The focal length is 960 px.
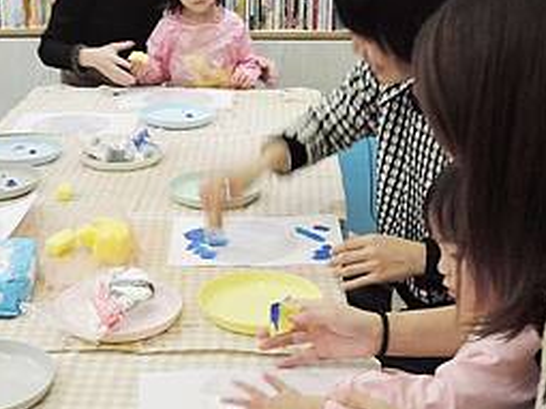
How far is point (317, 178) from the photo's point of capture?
1974 millimetres

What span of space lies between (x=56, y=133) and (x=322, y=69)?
5.52 ft

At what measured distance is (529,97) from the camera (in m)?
0.83

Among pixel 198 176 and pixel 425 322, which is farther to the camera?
pixel 198 176

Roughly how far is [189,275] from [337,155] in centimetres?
61

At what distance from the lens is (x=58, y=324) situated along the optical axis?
1328 mm

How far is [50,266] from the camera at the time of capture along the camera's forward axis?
59.5 inches

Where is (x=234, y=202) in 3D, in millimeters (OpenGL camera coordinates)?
(-73, 5, -1795)

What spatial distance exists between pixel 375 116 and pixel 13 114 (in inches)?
39.5

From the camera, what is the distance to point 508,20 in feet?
2.77

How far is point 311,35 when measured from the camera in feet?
12.1

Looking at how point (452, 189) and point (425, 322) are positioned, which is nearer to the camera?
point (452, 189)

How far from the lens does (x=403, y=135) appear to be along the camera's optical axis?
5.68 feet

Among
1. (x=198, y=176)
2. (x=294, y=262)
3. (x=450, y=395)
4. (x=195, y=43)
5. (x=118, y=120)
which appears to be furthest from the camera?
(x=195, y=43)

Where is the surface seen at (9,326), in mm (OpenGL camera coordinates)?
(-369, -171, -1333)

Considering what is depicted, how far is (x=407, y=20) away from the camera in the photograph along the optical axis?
154 centimetres

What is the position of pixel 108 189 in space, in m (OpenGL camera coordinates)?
(-0.33, 0.03, -1.88)

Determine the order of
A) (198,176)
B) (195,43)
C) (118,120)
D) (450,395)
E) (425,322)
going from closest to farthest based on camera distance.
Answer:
(450,395)
(425,322)
(198,176)
(118,120)
(195,43)

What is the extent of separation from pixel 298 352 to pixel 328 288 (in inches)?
8.5

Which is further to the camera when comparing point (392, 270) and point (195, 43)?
point (195, 43)

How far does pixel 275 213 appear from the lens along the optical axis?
1783 mm

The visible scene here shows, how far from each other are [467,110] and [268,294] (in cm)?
64

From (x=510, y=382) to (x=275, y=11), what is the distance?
9.00 ft
